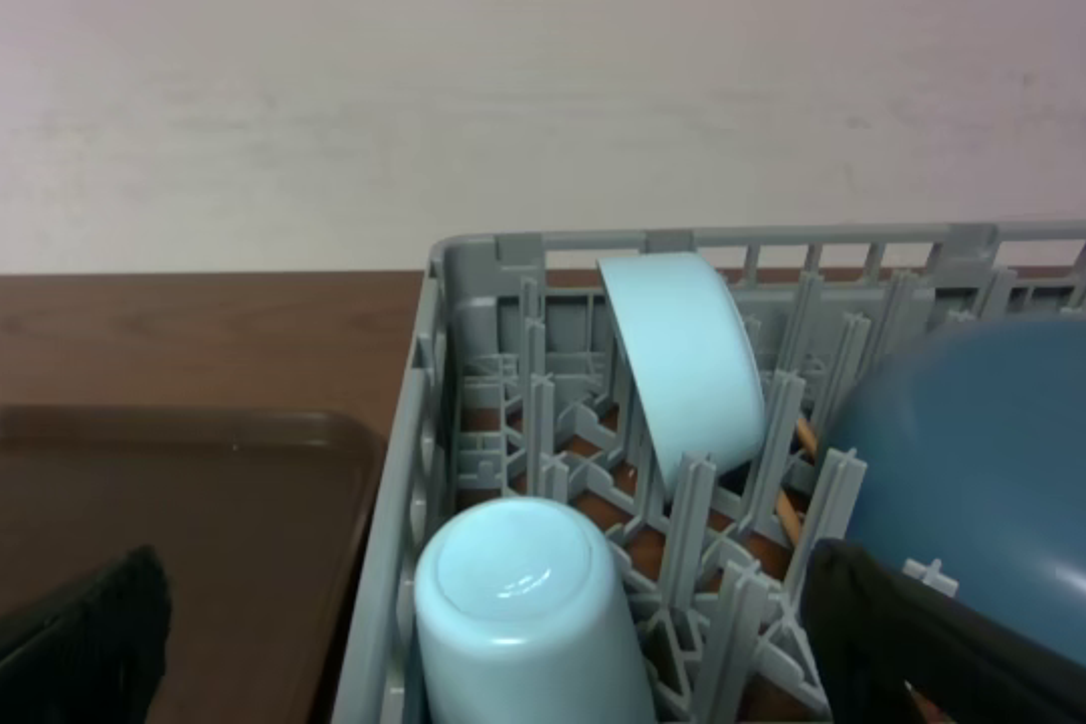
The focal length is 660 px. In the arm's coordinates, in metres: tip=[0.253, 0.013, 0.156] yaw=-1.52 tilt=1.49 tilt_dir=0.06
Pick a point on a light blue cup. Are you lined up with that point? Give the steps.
Light blue cup: pixel (527, 636)
Going straight down, the gripper lands: below the image
Offset right in the image ≈ 0.010 m
Offset up in the image ≈ 0.041 m
Image right, in the arm's axes = (cos(yaw), sin(yaw)) = (cos(-1.52), sin(-1.52)) = (0.051, -0.999)
Image up, in the arm's axes = (-sin(yaw), cos(yaw)) = (0.999, 0.051)
Move = offset right · image right + offset up · image up = 0.010 · (0.051, -0.999) + 0.041 · (0.999, 0.051) = (0.041, -0.008) m
Goal = tip + move = (0.253, 0.013) + (0.041, -0.008) = (0.294, 0.005) m
Length of the move = √(0.041² + (-0.008)²) = 0.042 m
Lined up (within 0.02 m)? 0.042 ≥ 0.02, so no
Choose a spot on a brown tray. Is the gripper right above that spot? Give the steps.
Brown tray: pixel (23, 491)
Going straight down, the gripper lands: below the image
Offset right in the image ≈ -0.264 m
Offset up in the image ≈ 0.214 m
Image right, in the arm's axes = (cos(yaw), sin(yaw)) = (cos(-1.52), sin(-1.52)) = (0.051, -0.999)
Image up, in the arm's axes = (-sin(yaw), cos(yaw)) = (0.999, 0.051)
Move = offset right · image right + offset up · image up = -0.264 · (0.051, -0.999) + 0.214 · (0.999, 0.051) = (0.200, 0.275) m
Goal = tip + move = (0.253, 0.013) + (0.200, 0.275) = (0.453, 0.288) m
Length of the move = √(0.200² + 0.275²) = 0.340 m
Lined up (within 0.02 m)? 0.340 ≥ 0.02, so no
